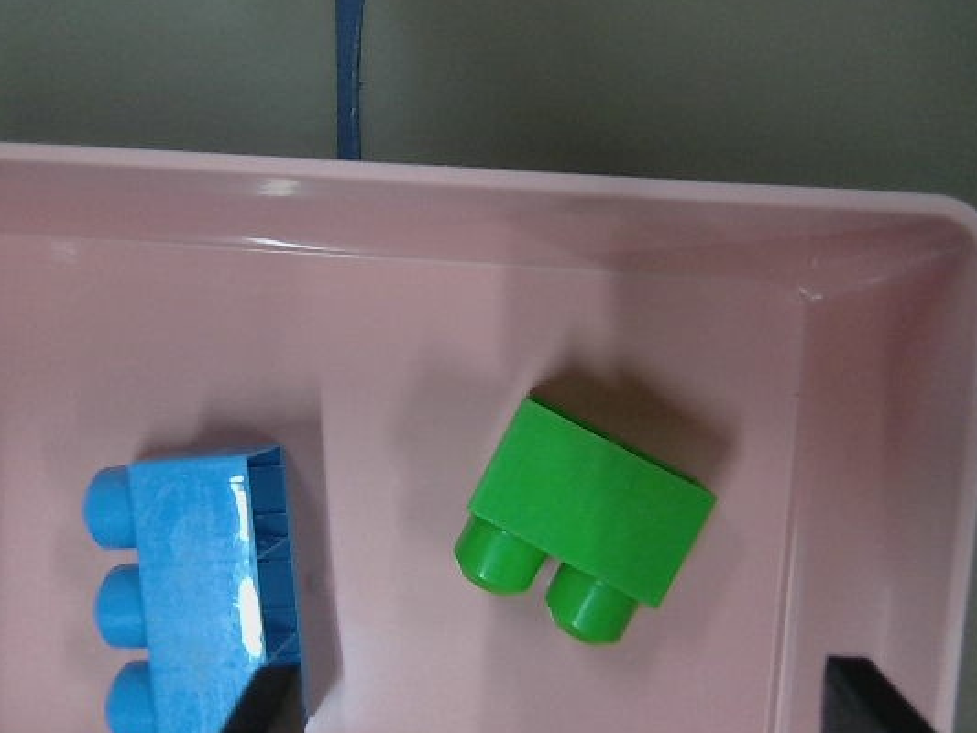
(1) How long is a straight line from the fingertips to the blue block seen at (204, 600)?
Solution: about 5.3in
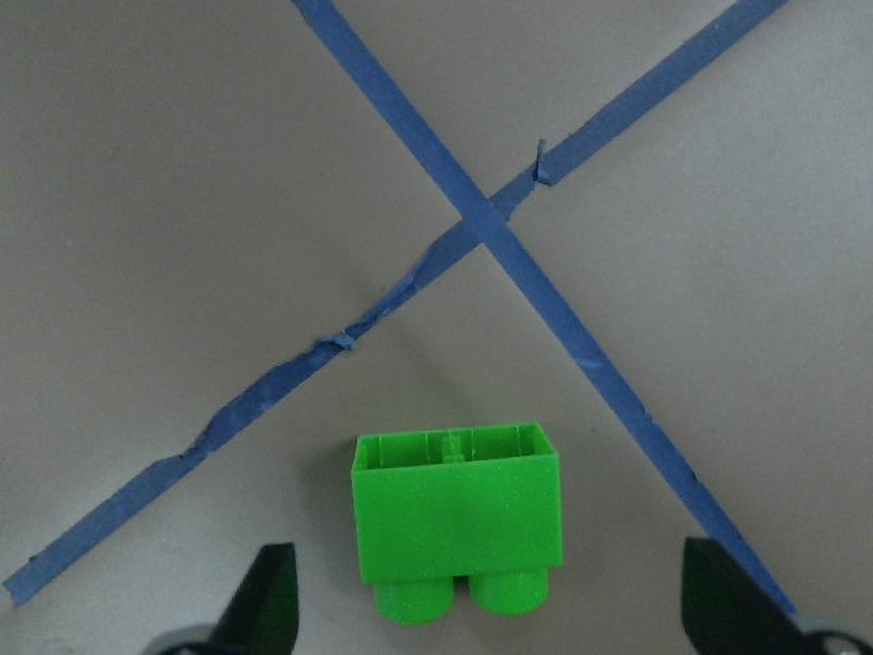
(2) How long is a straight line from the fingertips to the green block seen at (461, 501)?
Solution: about 1.2in
